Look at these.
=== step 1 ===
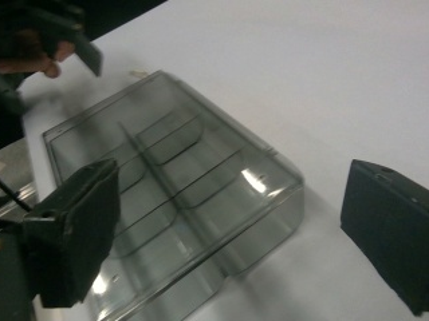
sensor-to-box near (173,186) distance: 238 millimetres.
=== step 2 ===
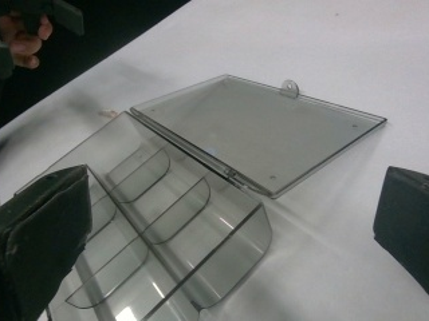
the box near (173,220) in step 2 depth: 223 millimetres.
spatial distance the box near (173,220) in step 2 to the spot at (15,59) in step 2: 296 millimetres.
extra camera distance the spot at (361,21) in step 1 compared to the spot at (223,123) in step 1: 116 millimetres.
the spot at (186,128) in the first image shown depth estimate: 282 millimetres.
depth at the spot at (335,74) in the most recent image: 281 millimetres.
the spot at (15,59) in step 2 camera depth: 342 millimetres.
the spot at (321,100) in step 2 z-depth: 262 millimetres.
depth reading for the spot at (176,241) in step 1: 204 millimetres.
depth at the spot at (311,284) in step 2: 162 millimetres.
